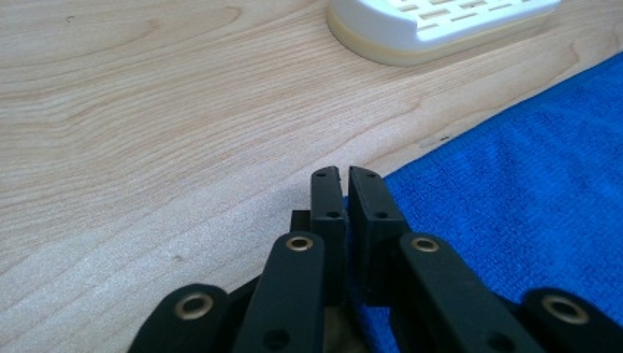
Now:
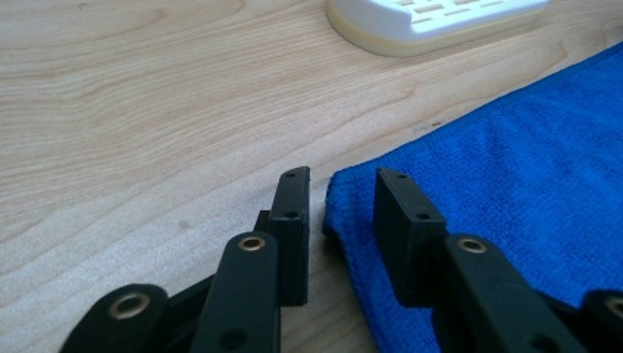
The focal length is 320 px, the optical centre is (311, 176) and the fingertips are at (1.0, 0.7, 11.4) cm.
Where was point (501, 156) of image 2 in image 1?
[513, 172]
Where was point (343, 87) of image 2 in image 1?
[345, 100]
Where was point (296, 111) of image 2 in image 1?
[296, 128]
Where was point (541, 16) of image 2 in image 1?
[550, 18]
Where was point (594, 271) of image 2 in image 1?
[616, 296]
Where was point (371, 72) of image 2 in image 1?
[374, 84]
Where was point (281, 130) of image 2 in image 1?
[281, 150]
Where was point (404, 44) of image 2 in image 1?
[409, 53]
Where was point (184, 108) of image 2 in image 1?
[178, 128]
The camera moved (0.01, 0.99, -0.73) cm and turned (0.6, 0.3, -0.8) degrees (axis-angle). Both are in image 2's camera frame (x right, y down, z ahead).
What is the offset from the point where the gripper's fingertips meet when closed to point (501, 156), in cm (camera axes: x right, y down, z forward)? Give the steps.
In image 1: (513, 172)
Lens distortion: small
Corrected for the turn = (513, 172) rotated by (-0.6, -0.3, 0.8) degrees = (511, 178)
Shift in y = 178 − 156 = 22 px
Pixels from centre = 178 − 176 = 2 px
Depth = (focal length × move down − pixels from centre × move ahead) / shift = (320 × 0.99 − 2 × (-0.73)) / 22 = (316.8 − (-1.46)) / 22 = 318.26 / 22 = 14.5 cm
Right of the camera = (x − centre x) × depth / focal length = (501 − 311) × 14.5 / 320 = 8.6 cm
Down from the camera = (y − centre y) × depth / focal length = (156 − 176) × 14.5 / 320 = -0.9 cm
Offset = (right, down, depth) − fingertips = (8.6, -0.9, 14.5) − (1.0, 0.7, 11.4) = (7.6, -1.6, 3.1) cm
Between the fingers? no
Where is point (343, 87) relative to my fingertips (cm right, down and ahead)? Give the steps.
In image 1: (345, 100)
Lens distortion: small
Corrected for the turn = (345, 100) rotated by (-0.6, -0.3, 0.8) degrees = (344, 104)
Shift in y = 104 − 87 = 17 px
Pixels from centre = 104 − 176 = -72 px
Depth = (focal length × move down − pixels from centre × move ahead) / shift = (320 × 0.99 − (-72) × (-0.73)) / 17 = (316.8 − 52.56) / 17 = 264.24 / 17 = 15.5 cm
Right of the camera = (x − centre x) × depth / focal length = (343 − 311) × 15.5 / 320 = 1.6 cm
Down from the camera = (y − centre y) × depth / focal length = (87 − 176) × 15.5 / 320 = -4.3 cm
Offset = (right, down, depth) − fingertips = (1.6, -4.3, 15.5) − (1.0, 0.7, 11.4) = (0.6, -5.0, 4.1) cm
Between the fingers? no
